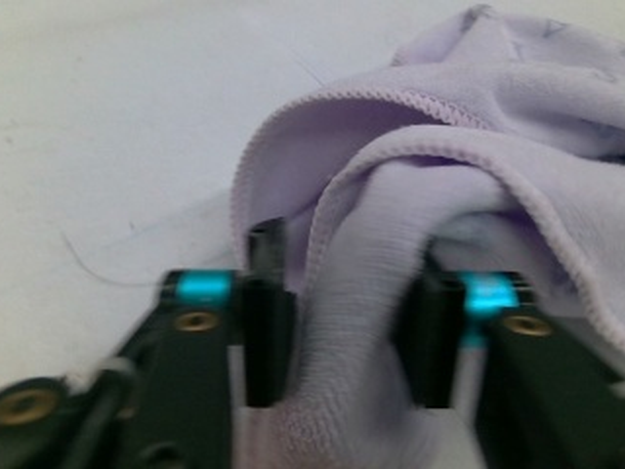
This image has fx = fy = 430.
Measure the straight-line distance from the surface at (147,65) to the surface at (102,57).
Approximately 0.023 m

Measure the straight-line distance from the surface at (399,137) to the surface at (502,71).
Approximately 0.047 m

Measure the straight-line distance from the surface at (588,22) to the surface at (286,313).
Approximately 0.378 m

Find which of the surface at (588,22) and the surface at (502,71) lies farther from the camera.
The surface at (588,22)

Am I right that the surface at (147,65) is closer to the camera than the surface at (452,116), or not? (Y/N)
N

As seen in the photo, which lies farther from the camera: the surface at (102,57) or the surface at (399,137)?
The surface at (102,57)

